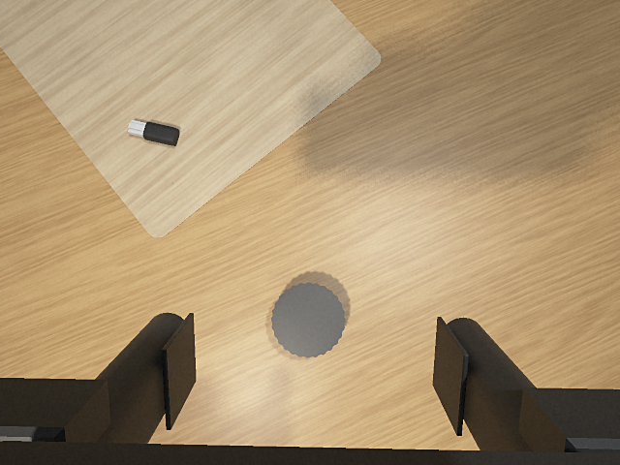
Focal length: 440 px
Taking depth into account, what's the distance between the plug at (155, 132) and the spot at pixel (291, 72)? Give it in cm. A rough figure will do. roughly 14 centimetres
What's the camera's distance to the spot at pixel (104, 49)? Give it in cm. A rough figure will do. roughly 42 centimetres
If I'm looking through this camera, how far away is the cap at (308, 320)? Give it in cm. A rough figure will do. roughly 36 centimetres
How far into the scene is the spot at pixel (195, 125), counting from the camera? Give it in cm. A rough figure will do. roughly 41 centimetres
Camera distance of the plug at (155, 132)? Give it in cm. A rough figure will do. roughly 40 centimetres
